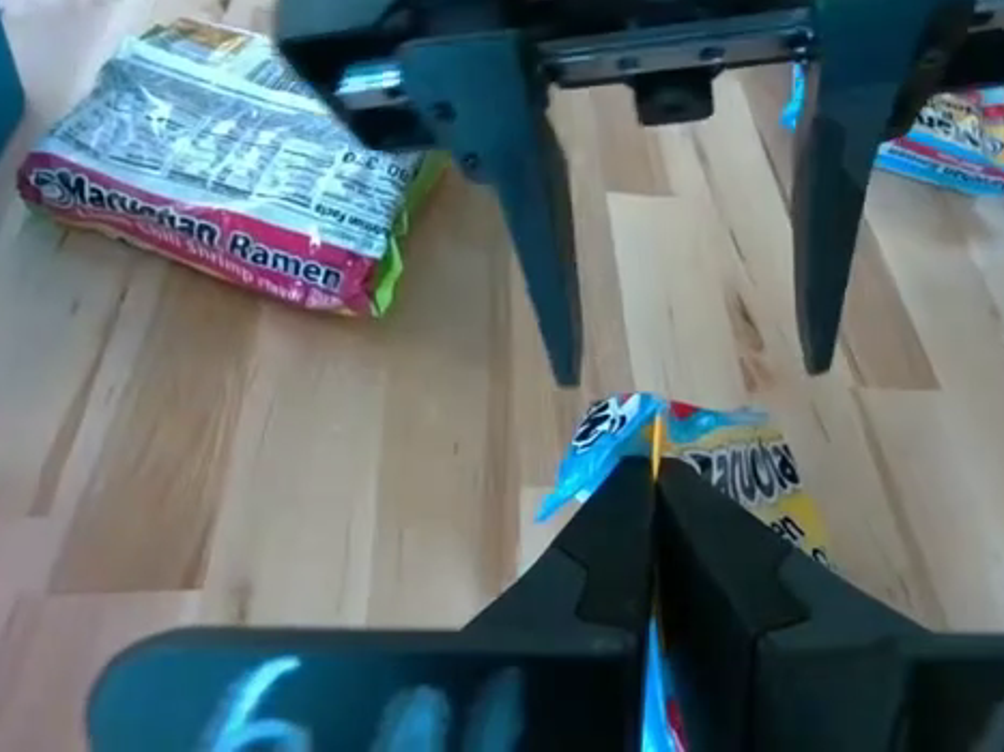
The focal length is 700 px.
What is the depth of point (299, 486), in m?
0.21
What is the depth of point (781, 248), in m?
0.32
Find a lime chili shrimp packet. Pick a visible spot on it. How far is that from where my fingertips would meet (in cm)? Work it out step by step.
Where the fingertips would meet: at (658, 493), depth ≈ 11.0 cm
Lime chili shrimp packet: at (198, 162), depth ≈ 23.7 cm
Ahead = object depth − fingertip depth = 23.7 − 11.0 = 12.7 cm
Right of the fingertips ≈ -14.5 cm
Down from the fingertips ≈ -9.1 cm
Total distance = √(ahead² + right² + down²) = √(12.7² + (-14.5)² + (-9.1)²) = 21.3 cm
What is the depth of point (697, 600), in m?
0.08
